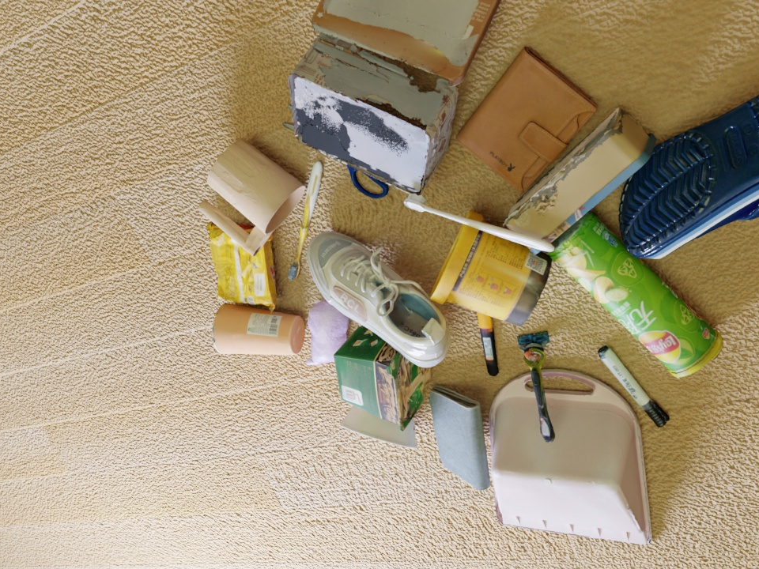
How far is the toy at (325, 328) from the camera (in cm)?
106.0
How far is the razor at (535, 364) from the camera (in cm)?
93.8
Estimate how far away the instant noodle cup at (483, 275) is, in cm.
87.5
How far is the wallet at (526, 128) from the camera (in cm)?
81.9
